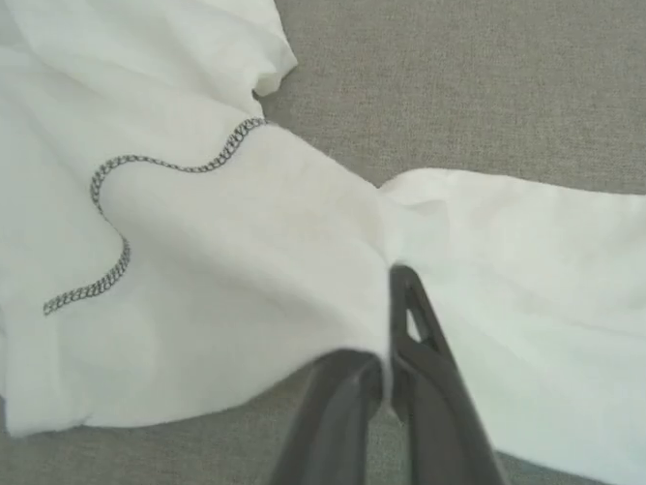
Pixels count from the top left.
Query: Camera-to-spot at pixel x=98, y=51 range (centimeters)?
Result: 24.9 centimeters
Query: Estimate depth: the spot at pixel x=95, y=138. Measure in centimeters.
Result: 21.1 centimeters
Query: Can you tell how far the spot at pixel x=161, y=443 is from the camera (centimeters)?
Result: 18.3 centimeters
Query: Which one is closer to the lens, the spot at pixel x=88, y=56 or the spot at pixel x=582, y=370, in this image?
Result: the spot at pixel x=582, y=370
